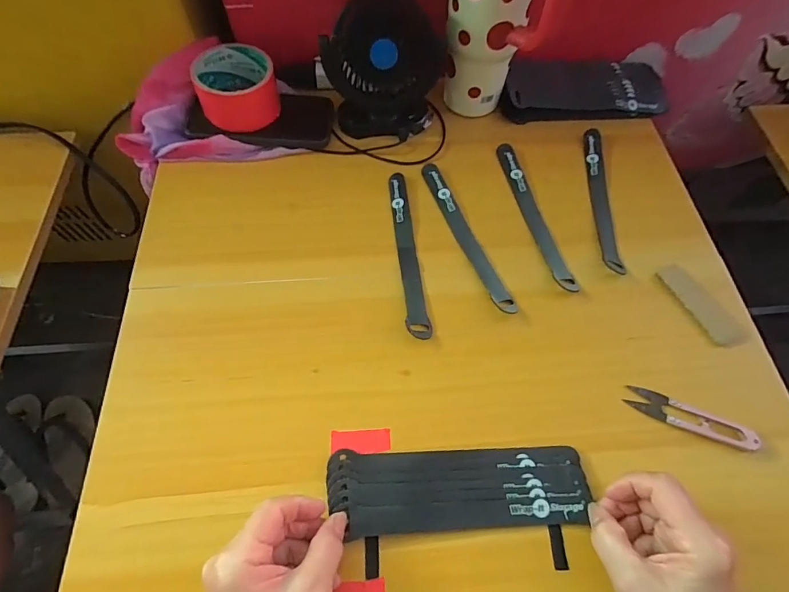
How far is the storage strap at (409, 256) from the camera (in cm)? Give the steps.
Endpoints: (390, 176), (421, 339)
Physical span ≈ 16.7 cm
Span in the image = √((421 - 390)² + (339 - 176)²) = 166 px
Focal length ≈ 420 px
Distance = focal length · physical span / span in the image = 420 · 16.7 / 166 = 42.3 cm
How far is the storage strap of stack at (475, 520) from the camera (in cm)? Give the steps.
Endpoints: (348, 523), (586, 507)
Physical span ≈ 18.2 cm
Span in the image = √((586 - 348)² + (523 - 507)²) = 239 px
Distance = focal length · physical span / span in the image = 420 · 18.2 / 239 = 32.0 cm
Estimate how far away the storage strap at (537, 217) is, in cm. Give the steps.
Endpoints: (499, 145), (570, 291)
Physical span ≈ 17.2 cm
Span in the image = √((570 - 499)² + (291 - 145)²) = 162 px
Distance = focal length · physical span / span in the image = 420 · 17.2 / 162 = 44.6 cm
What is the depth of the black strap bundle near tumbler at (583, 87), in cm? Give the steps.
Endpoints: (501, 95), (666, 95)
Physical span ≈ 20.1 cm
Span in the image = 666 - 501 = 165 px
Distance = focal length · physical span / span in the image = 420 · 20.1 / 165 = 51.2 cm
